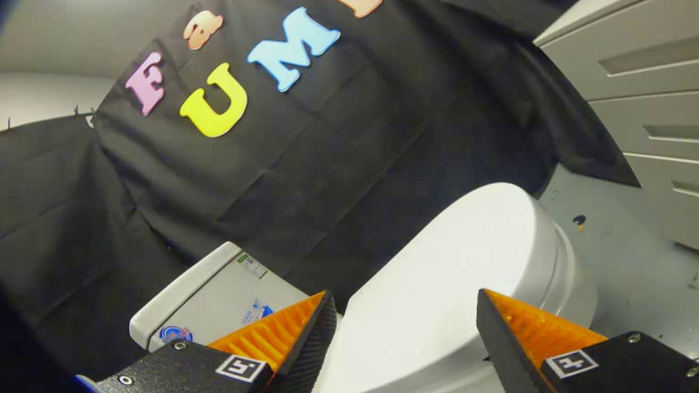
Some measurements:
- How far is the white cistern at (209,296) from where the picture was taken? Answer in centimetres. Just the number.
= 41.4
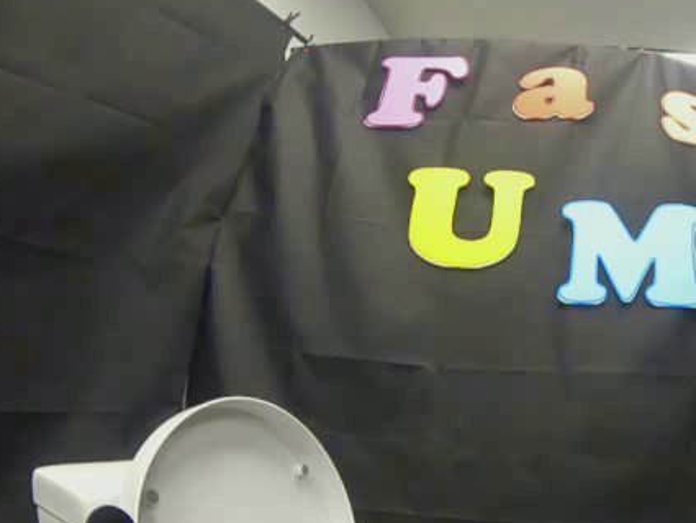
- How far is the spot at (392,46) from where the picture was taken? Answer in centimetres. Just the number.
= 173.1
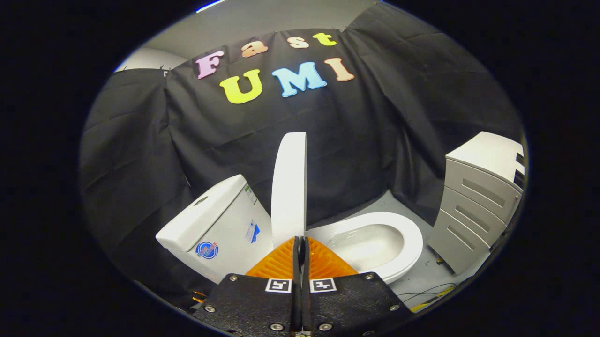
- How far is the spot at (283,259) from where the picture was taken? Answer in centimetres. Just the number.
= 10.0
